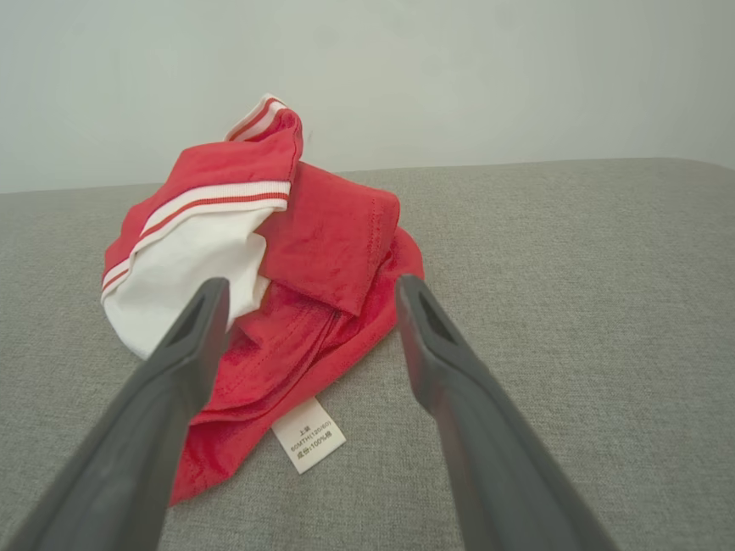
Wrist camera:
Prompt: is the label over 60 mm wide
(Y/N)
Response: N.

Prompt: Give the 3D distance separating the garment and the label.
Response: Approx. 99 mm.

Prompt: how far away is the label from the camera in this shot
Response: Approx. 193 mm.

